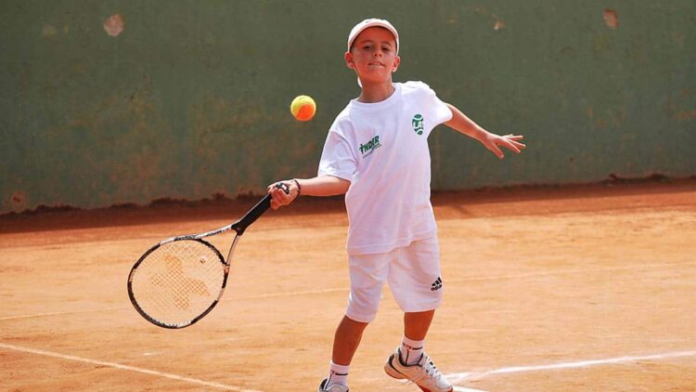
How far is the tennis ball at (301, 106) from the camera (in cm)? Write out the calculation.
Endpoints: (289, 107), (316, 107)
True size ≈ 13.0 cm
Apparent size = 316 - 289 = 27 px
Focal length ≈ 2310 px
Distance = focal length × true size / apparent size = 2310 × 13.0 / 27 = 1112.2 cm
